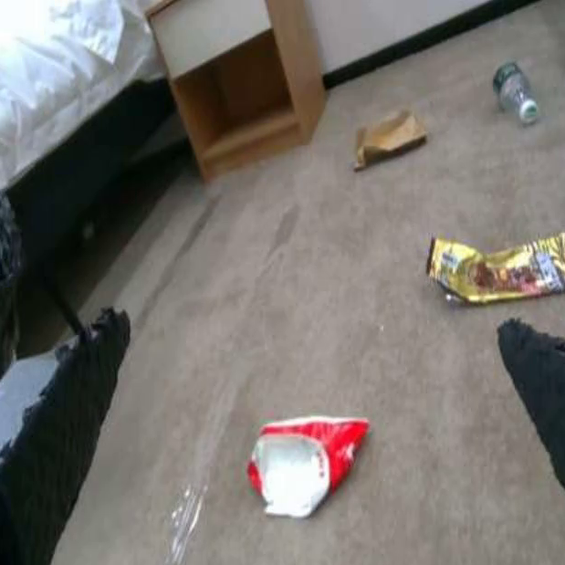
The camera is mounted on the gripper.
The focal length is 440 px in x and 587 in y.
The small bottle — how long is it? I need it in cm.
14.1 centimetres.
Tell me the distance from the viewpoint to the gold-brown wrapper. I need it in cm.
64.5 centimetres.
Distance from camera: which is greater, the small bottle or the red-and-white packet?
The small bottle.
